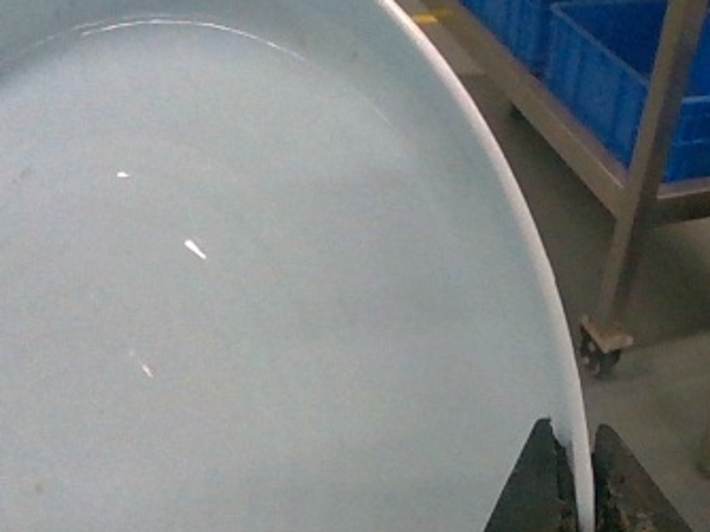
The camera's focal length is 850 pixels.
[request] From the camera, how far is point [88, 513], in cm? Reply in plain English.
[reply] Relative to the camera, point [88, 513] sits at a depth of 13.7 centimeters.
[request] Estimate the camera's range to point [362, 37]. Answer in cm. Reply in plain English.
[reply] Point [362, 37] lies at roughly 11.3 centimeters from the camera.
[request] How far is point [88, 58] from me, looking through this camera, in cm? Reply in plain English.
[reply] In camera coordinates, point [88, 58] has a depth of 15.0 centimeters.
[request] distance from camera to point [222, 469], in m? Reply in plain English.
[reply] The distance between the lens and point [222, 469] is 0.127 meters.
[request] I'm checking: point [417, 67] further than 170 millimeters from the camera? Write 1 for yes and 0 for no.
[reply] 0
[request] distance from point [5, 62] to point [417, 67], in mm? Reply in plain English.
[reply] The distance of point [5, 62] from point [417, 67] is about 87 millimeters.
